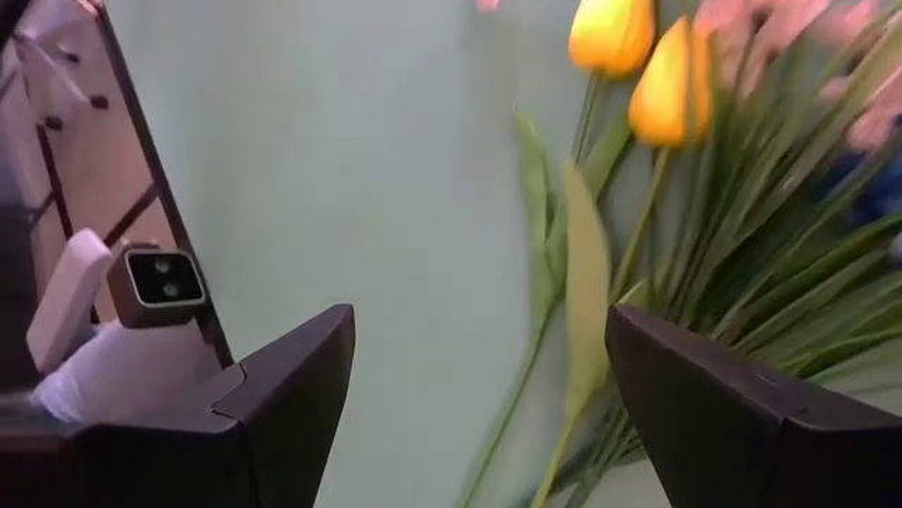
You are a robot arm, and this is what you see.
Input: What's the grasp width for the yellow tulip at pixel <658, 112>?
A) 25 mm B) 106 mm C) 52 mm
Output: A)
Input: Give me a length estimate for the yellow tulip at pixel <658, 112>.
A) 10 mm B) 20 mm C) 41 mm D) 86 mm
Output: C)
